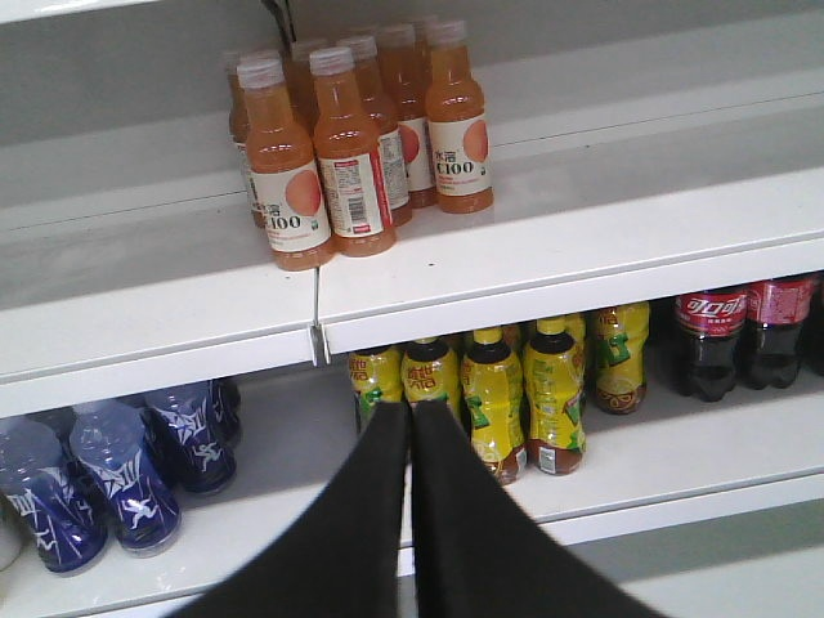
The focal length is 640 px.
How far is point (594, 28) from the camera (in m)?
0.79
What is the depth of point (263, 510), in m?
0.77
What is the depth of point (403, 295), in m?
0.57
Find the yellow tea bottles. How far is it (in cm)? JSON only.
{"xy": [515, 393], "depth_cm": 69.8}
